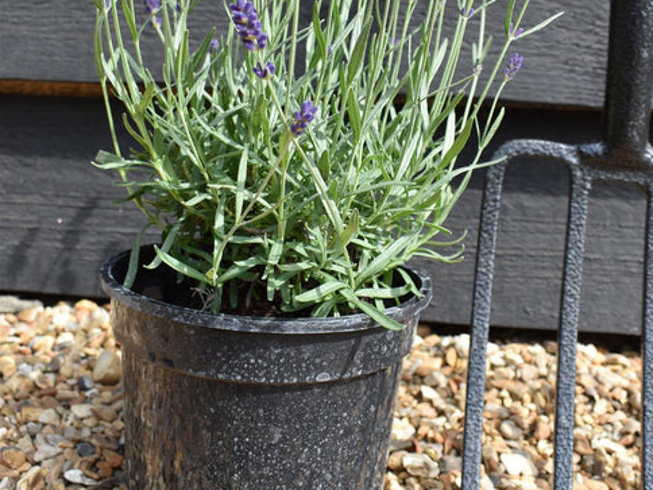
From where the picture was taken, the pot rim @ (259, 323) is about 63.8 centimeters away.
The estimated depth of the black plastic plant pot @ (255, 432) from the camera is 65.6 centimeters.
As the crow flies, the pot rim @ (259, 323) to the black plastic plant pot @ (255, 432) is 6.1 centimeters.
